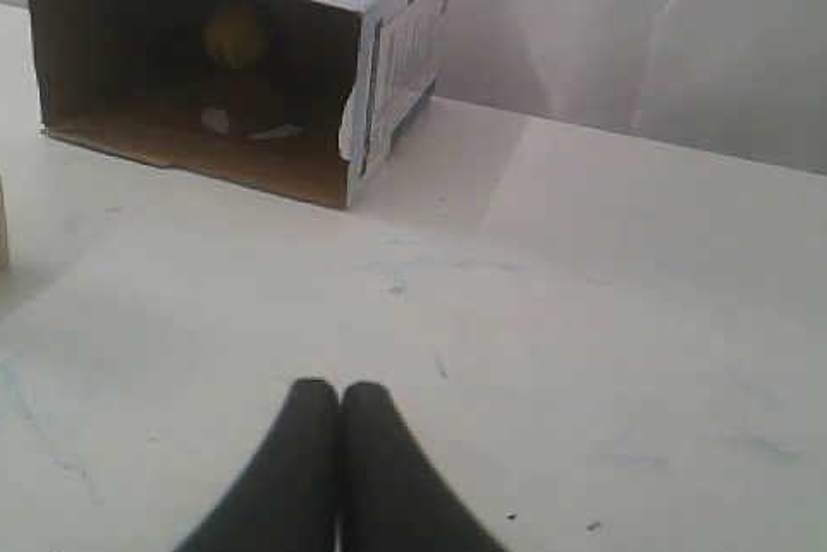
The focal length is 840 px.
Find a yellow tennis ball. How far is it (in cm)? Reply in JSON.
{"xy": [238, 33], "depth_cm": 72.7}
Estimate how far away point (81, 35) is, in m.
0.630
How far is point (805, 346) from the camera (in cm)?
46.9
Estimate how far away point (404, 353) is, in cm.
43.4
